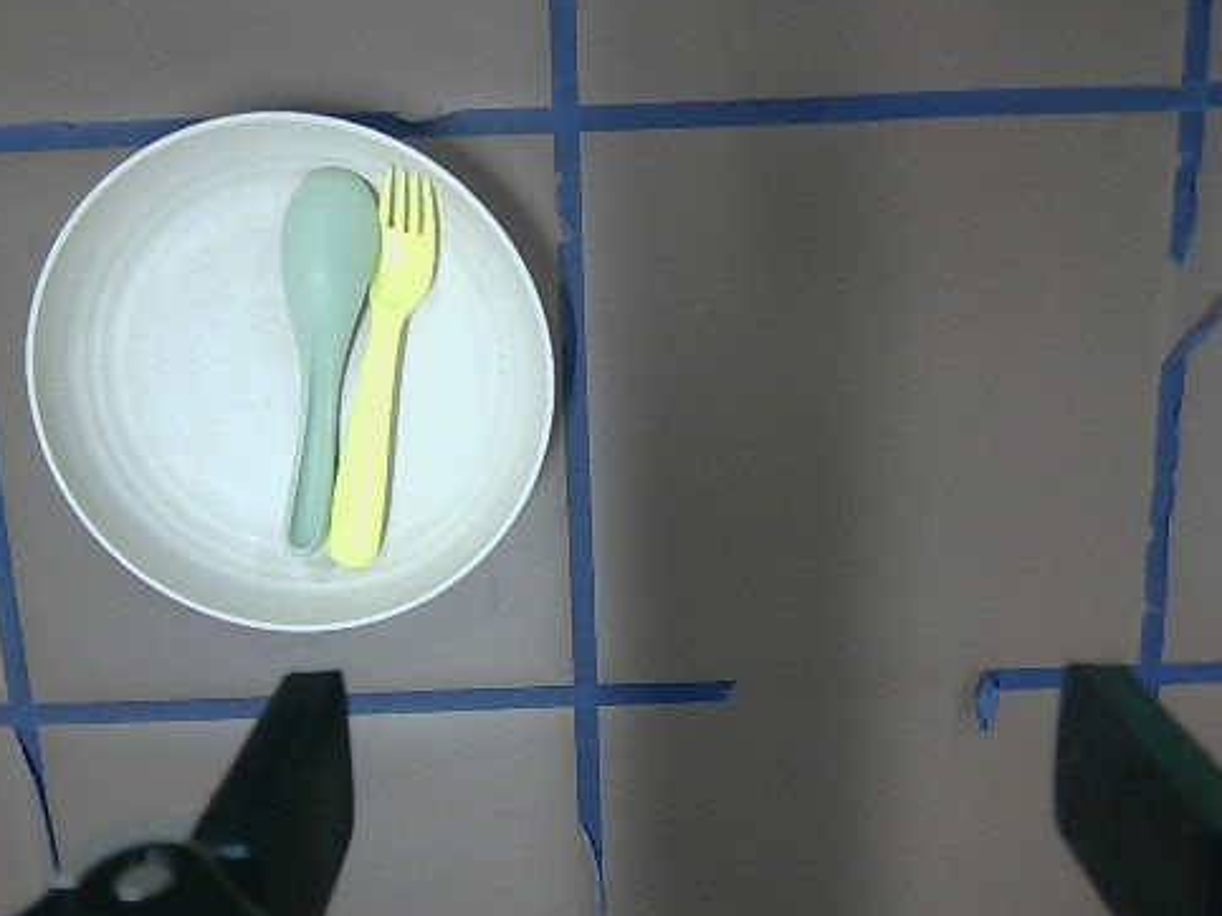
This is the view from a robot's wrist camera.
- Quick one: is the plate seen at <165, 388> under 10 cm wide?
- No
